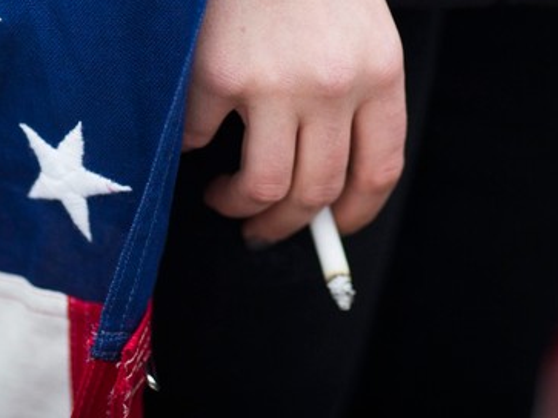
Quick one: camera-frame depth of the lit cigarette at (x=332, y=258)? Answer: roughly 79.8 cm
